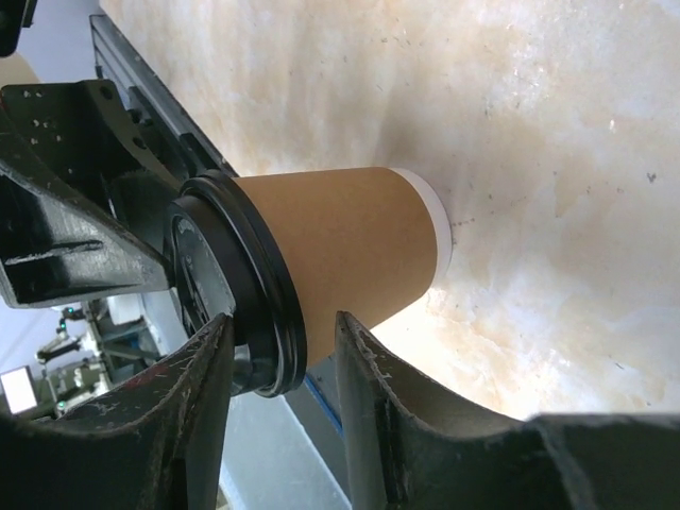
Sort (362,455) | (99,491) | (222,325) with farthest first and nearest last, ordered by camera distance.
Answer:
(222,325)
(362,455)
(99,491)

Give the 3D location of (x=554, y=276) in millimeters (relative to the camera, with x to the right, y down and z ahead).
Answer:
(75, 8, 168)

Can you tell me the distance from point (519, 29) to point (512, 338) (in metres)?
0.11

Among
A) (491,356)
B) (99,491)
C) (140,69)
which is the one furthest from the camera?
(140,69)

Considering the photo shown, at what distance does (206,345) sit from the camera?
10.8 cm

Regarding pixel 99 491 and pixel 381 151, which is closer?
pixel 99 491

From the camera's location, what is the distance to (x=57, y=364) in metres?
3.01

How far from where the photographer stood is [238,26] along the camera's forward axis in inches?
11.86

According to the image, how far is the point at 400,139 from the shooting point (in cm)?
21.1

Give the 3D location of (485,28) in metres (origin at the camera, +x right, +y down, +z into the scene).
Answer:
(0.050, -0.078, 0.164)

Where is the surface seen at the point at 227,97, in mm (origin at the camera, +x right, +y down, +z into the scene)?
(-86, -121, 345)

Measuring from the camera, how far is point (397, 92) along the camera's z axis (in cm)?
20.4

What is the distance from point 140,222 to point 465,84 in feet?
0.57

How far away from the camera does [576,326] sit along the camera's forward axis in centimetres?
16.7

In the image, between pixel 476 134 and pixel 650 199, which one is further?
pixel 476 134

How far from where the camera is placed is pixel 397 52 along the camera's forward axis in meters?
0.20

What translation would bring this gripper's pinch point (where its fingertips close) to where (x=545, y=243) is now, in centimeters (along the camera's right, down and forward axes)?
(8.9, -2.5, 2.0)

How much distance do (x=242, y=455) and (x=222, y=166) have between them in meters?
0.38

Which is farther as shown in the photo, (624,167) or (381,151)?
(381,151)

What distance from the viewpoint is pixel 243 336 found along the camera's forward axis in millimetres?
143

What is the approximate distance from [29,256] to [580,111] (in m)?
0.22

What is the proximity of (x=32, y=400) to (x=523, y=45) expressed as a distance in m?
3.81

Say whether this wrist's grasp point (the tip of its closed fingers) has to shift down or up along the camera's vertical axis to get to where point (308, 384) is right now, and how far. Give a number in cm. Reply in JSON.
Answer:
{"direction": "down", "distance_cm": 7.8}

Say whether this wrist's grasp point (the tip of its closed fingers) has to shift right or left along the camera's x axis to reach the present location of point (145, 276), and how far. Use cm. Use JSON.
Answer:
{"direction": "left", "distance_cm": 6.4}

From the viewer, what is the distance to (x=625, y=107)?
0.14 m

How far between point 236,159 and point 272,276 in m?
0.24

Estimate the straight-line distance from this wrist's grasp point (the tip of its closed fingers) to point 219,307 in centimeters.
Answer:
2.7
